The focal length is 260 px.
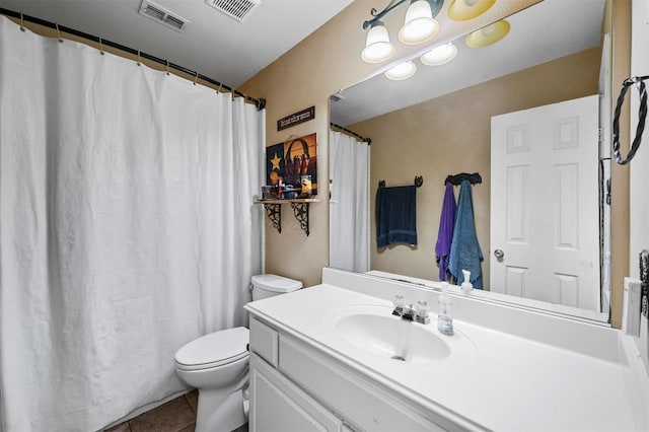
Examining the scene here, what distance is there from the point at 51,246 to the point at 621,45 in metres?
2.37

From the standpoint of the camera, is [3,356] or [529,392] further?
[3,356]

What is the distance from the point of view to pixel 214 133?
1853mm

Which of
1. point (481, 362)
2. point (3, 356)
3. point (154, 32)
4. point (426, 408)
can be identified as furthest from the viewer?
point (154, 32)

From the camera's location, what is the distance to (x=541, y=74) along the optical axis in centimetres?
89

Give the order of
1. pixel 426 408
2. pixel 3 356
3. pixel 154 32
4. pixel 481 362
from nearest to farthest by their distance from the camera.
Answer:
pixel 426 408
pixel 481 362
pixel 3 356
pixel 154 32

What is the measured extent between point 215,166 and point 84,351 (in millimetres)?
1267

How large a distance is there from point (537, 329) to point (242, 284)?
5.79 ft

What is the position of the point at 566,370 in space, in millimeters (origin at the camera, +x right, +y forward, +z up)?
(658, 705, -421)

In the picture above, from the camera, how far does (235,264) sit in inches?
78.0

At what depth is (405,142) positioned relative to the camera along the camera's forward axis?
49.6 inches

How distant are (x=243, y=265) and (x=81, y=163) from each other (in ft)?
3.70

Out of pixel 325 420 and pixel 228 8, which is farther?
pixel 228 8

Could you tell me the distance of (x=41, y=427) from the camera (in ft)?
4.16

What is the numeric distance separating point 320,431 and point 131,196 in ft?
5.03

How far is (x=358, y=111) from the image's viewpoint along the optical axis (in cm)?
146

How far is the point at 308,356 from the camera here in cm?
89

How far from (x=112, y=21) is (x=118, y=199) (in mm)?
1075

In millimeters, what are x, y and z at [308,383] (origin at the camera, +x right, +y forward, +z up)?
(-54, 883, -572)

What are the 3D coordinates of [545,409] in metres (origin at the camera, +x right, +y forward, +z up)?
(0.48, 0.56, -0.42)

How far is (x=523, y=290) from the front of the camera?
0.94m

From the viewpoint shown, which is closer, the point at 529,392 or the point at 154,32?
the point at 529,392

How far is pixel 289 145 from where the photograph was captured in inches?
72.7
